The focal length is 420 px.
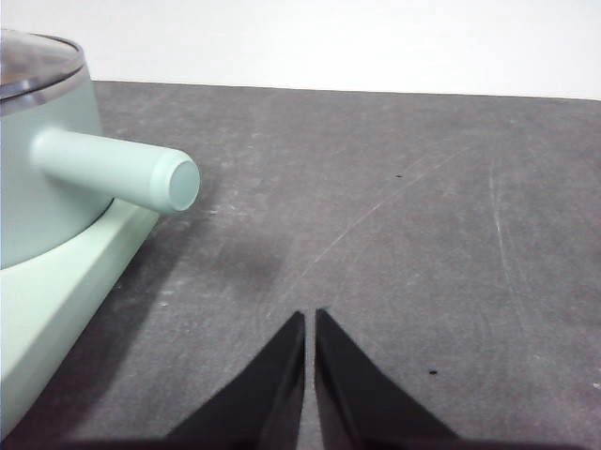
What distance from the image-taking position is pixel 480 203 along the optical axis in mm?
402

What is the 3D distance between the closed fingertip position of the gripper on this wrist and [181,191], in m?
0.110

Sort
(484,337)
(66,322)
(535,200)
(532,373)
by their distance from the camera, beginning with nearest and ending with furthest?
(66,322) → (532,373) → (484,337) → (535,200)

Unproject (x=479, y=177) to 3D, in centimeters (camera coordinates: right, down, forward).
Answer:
(18.0, -4.8, 44.6)

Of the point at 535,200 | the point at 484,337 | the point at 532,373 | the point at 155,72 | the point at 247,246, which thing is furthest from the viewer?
the point at 155,72

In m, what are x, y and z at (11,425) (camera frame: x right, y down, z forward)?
(-0.131, 0.089, 0.186)

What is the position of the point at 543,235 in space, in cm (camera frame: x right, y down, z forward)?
(19.9, 1.0, 36.0)

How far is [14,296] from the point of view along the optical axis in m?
0.212

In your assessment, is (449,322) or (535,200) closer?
(449,322)

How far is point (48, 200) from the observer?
230 millimetres

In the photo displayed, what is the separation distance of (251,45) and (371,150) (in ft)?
0.971

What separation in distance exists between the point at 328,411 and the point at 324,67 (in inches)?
25.07

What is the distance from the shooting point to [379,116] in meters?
0.588

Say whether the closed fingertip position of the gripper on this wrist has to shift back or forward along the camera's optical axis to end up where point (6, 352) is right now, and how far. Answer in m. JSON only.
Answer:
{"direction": "forward", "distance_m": 0.061}

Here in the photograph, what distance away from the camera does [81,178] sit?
213 millimetres

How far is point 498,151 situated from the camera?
19.67 inches

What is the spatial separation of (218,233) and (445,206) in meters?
0.209

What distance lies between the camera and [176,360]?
248 mm

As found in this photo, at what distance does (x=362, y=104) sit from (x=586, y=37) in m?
0.337

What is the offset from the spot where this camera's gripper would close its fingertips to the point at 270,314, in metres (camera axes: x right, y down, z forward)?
(-0.026, 0.031, 0.156)

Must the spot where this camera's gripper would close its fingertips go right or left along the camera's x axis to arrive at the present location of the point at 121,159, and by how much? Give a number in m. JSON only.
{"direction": "left", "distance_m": 0.089}

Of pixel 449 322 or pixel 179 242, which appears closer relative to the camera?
pixel 449 322

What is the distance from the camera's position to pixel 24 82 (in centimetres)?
20.5

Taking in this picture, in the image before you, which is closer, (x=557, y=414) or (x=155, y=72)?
(x=557, y=414)

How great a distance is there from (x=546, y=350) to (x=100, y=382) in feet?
0.858

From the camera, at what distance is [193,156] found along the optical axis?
47.3cm

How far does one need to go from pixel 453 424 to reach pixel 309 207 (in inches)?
8.65
